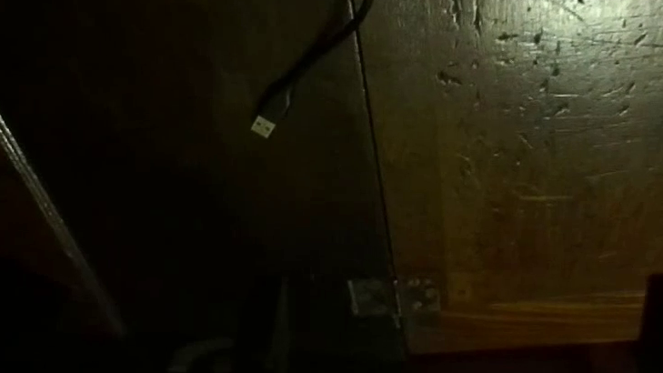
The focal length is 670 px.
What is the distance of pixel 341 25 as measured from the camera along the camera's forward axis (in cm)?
35.2

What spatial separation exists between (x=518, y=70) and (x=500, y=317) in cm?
21.7

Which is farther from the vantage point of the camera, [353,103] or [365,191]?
[365,191]

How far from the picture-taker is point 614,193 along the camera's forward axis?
41.7 cm

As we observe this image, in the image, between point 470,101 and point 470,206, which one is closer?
point 470,101

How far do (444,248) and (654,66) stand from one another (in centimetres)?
17.5

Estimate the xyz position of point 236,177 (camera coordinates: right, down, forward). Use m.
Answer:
(-0.060, -0.005, 0.429)

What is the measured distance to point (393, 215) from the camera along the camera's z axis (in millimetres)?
440

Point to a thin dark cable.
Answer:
[323, 49]

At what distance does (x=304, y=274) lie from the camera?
1.593 ft

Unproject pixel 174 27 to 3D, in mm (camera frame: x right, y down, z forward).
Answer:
(-84, -84, 361)

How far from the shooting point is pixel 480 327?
51.3cm

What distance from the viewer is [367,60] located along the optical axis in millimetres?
365

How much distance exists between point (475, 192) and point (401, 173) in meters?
0.049

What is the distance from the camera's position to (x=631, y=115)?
37.8 cm

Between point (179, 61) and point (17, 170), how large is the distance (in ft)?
0.476

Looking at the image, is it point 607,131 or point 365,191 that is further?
point 365,191

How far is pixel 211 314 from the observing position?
527 millimetres
